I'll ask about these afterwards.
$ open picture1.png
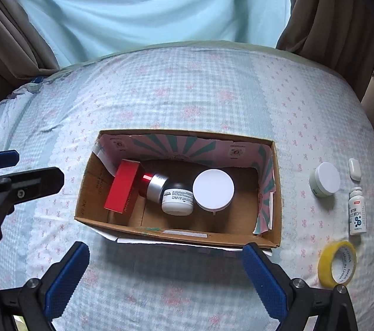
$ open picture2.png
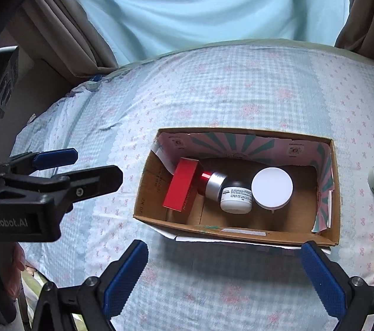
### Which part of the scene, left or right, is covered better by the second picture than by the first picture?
left

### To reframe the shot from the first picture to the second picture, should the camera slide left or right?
left

